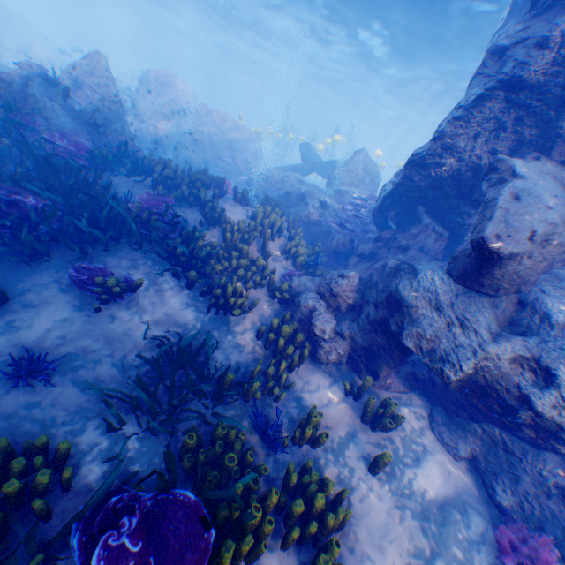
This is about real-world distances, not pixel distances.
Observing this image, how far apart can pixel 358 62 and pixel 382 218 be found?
26997 mm

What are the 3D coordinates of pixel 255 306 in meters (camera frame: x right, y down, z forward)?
(-0.65, 0.59, 6.85)

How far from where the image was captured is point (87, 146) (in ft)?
23.6

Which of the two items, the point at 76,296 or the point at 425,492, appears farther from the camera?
the point at 76,296

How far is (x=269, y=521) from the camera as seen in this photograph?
3.36 metres

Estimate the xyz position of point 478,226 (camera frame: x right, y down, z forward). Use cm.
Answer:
(298, -85, 431)

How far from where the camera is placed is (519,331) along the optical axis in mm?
4598

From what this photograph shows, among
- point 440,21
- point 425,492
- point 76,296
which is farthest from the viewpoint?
point 440,21

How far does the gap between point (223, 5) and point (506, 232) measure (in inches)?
1363

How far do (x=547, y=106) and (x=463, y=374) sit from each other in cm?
518

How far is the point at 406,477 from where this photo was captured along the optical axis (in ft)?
16.1

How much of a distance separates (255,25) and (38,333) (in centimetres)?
3539

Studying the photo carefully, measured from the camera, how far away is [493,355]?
14.0 feet

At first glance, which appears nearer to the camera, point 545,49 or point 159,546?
point 159,546

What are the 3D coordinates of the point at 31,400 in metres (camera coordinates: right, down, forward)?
(-3.51, 1.65, 3.95)

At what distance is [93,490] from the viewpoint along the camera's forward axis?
3.40m

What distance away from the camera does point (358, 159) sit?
49.3ft

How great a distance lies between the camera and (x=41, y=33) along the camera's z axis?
37938 millimetres

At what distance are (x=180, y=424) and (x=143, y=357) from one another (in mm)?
1267

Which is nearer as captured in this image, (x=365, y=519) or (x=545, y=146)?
(x=365, y=519)

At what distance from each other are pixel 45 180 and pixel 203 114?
720 inches

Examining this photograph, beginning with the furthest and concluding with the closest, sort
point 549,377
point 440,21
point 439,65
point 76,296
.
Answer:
point 439,65 → point 440,21 → point 76,296 → point 549,377

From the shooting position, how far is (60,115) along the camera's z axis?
8781 mm
